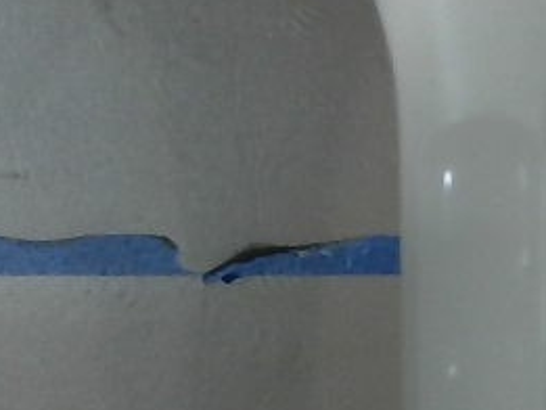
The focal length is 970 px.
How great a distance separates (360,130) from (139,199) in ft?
0.16

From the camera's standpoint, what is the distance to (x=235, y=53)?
7.44 inches

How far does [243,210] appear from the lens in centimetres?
20.5

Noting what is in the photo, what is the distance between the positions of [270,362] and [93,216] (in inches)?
1.99

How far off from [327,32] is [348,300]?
0.198 ft

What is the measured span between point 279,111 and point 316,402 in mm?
72

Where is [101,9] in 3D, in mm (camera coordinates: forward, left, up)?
(189, 32, 37)

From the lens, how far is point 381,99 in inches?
7.44

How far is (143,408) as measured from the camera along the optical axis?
232 millimetres

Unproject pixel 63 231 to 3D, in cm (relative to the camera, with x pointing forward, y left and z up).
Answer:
(21.3, 4.3, -0.5)

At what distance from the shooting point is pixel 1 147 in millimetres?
205

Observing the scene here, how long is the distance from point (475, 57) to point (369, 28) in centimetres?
5.5

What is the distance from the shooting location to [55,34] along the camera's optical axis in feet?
0.63

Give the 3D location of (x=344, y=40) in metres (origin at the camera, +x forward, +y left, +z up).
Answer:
(0.185, -0.013, 0.031)

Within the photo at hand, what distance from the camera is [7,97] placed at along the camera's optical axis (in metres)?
0.20

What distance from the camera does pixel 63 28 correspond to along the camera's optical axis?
19.2 cm

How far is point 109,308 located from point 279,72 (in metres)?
0.07

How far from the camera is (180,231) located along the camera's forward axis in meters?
0.21
